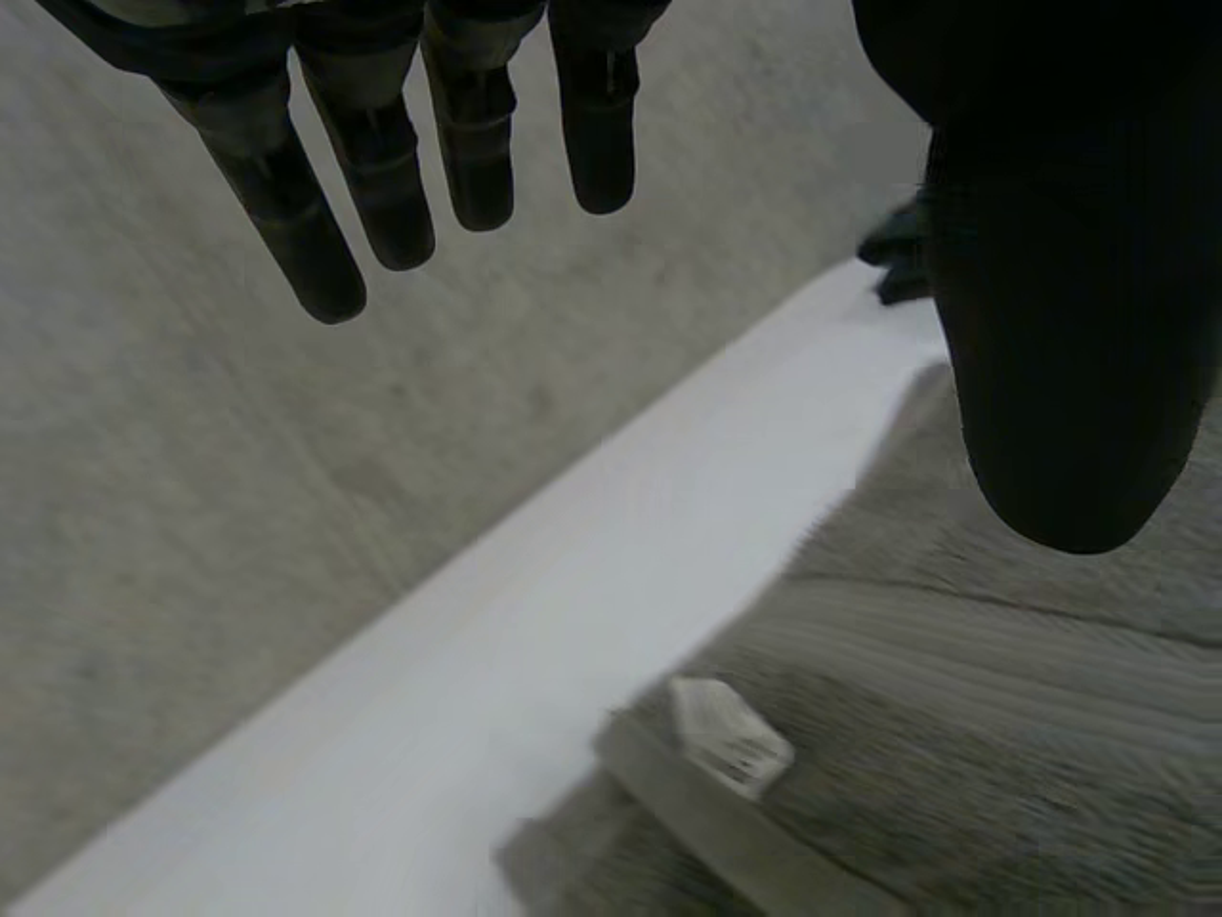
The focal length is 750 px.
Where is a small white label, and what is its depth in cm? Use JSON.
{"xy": [728, 740], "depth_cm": 25.0}
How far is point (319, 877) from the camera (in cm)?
32.5
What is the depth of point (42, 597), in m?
0.522
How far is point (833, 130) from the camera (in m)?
0.972
